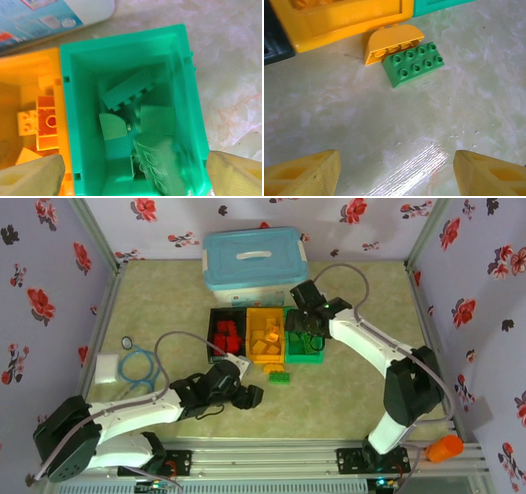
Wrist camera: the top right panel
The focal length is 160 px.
how far to the curved yellow brick at (391,43) from the fingertips
Give it in inches. Answer in a sentence.
=> Measured at the fingertips, my distance to the curved yellow brick at (391,43) is 4.0 inches.
Compute the x-y correction (gripper frame, no approach) needed to point the gripper at the green two-by-four brick at (415,64). Give it in inches. Answer in a sentence.
=> Relative to where the gripper currently aims, the green two-by-four brick at (415,64) lies 0.7 inches right and 0.8 inches up.
The gripper must shift which way to line up with the yellow bin at (346,22), left or right? Answer in a sentence.
=> For alignment with the yellow bin at (346,22), the direction of travel is left.
Tell me the up/down offset of the yellow bin at (346,22) relative to the end effector's line of sight in the wrist image. Give it in inches. Answer in a sentence.
=> The gripper-frame vertical offset from the gripper line to the yellow bin at (346,22) comes out to 2.4 inches up.
How much further along its pointing direction must the tool tip go to reach the level of the green two-by-four brick at (415,64)? Give it in inches. Answer in a sentence.
=> Along where the gripper points, the separation between its tips and the green two-by-four brick at (415,64) is 3.8 inches.
Give me the range from the camera to the yellow bin at (346,22). Give it in inches. Answer in a sentence.
=> The yellow bin at (346,22) lies at roughly 5.3 inches from the camera.
